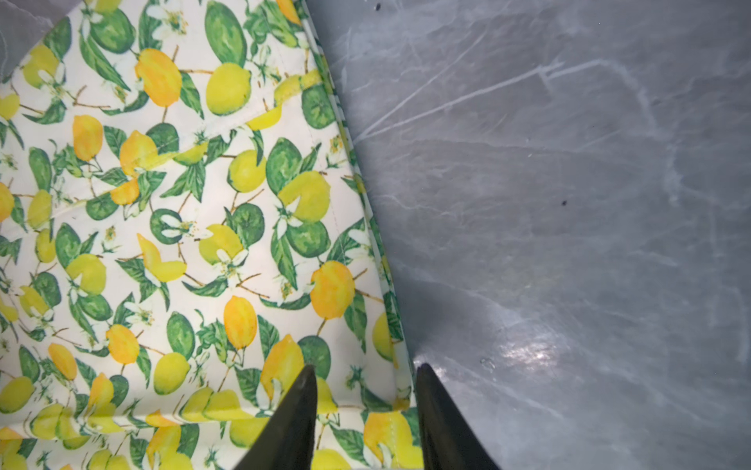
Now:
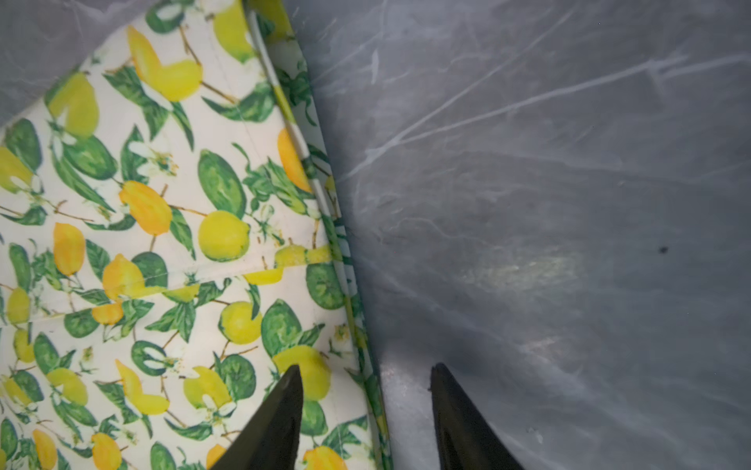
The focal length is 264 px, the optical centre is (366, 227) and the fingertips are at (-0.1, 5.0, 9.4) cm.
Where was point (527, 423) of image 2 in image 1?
[480, 355]
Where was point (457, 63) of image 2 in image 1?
[405, 75]
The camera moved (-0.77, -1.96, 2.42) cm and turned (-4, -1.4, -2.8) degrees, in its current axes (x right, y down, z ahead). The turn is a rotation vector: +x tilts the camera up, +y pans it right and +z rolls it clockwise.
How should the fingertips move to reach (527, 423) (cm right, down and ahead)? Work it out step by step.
In image 1: (480, 355)
Lens distortion: small
Corrected for the turn = (480, 355) rotated by (4, 1.4, 2.8) degrees = (478, 340)
Disparity in y = 340 - 423 = -83 px
Pixels from centre = 340 - 227 = 113 px
Depth = (focal length × move down - pixels from centre × move ahead) / disparity = (264 × (-1.96) - 113 × 2.42) / (-83) = (-517.44 - 273.46) / (-83) = -790.9 / (-83) = 9.5 cm
Right of the camera ≈ 5.8 cm
Down from the camera ≈ 6.6 cm
Offset = (right, down, depth) - fingertips = (5.8, 6.6, 9.5) - (-0.1, 5.0, 9.4) = (5.9, 1.6, 0.1) cm
Between the fingers? no
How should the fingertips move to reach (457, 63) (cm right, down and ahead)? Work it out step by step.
In image 1: (405, 75)
Lens distortion: small
Corrected for the turn = (405, 75) rotated by (4, 1.4, 2.8) degrees = (422, 51)
Disparity in x = 422 - 457 = -35 px
Pixels from centre = 422 - 366 = 56 px
Depth = (focal length × move right - pixels from centre × move ahead) / disparity = (264 × (-0.77) - 56 × 2.42) / (-35) = (-203.28 - 135.52) / (-35) = -338.8 / (-35) = 9.7 cm
Right of the camera ≈ 3.3 cm
Down from the camera ≈ -5.7 cm
Offset = (right, down, depth) - fingertips = (3.3, -5.7, 9.7) - (-0.1, 5.0, 9.4) = (3.4, -10.7, 0.3) cm
Between the fingers? no
